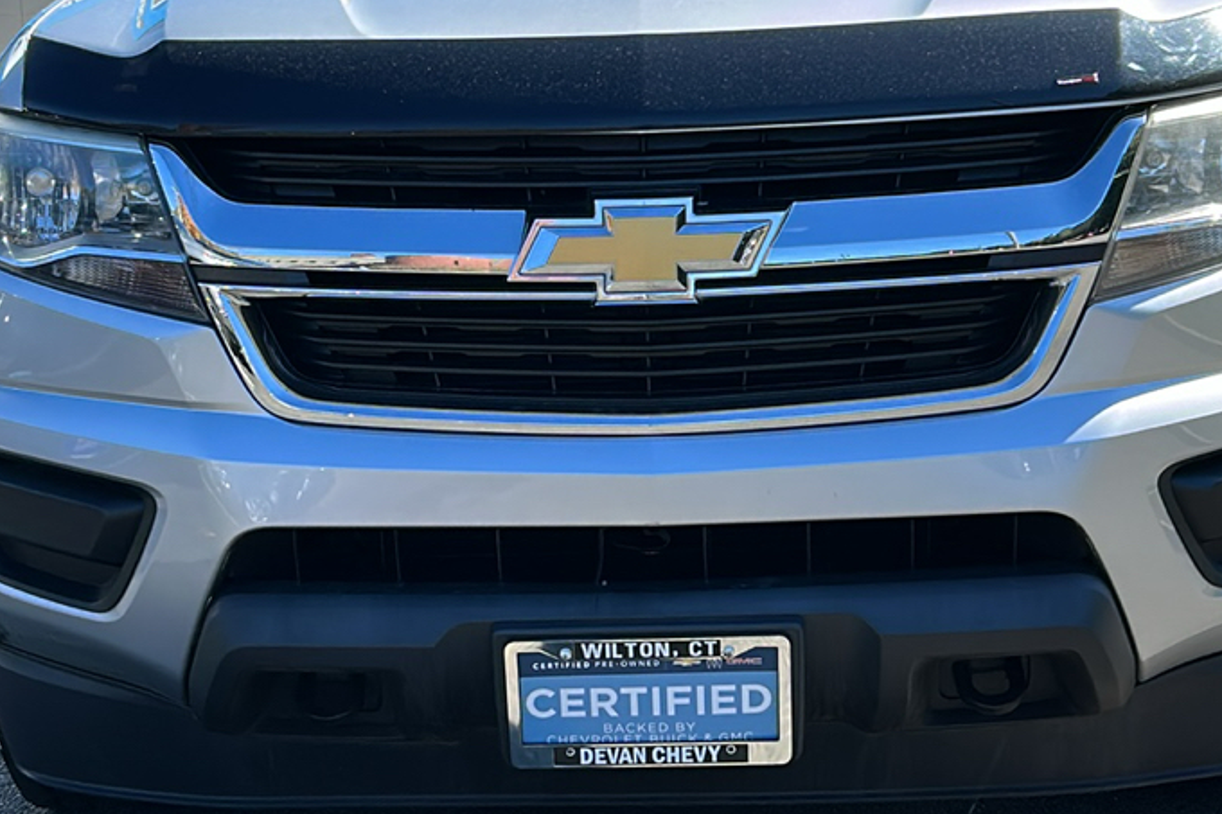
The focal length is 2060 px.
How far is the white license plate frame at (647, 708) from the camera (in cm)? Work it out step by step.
Opposite edges: (504, 702), (793, 697)
Real size ≈ 32.3 cm
Size in the image = √((793 − 504)² + (702 − 697)²) = 289 px
Depth = focal length × real size ÷ size in the image = 2060 × 32.3 ÷ 289 = 230.2 cm
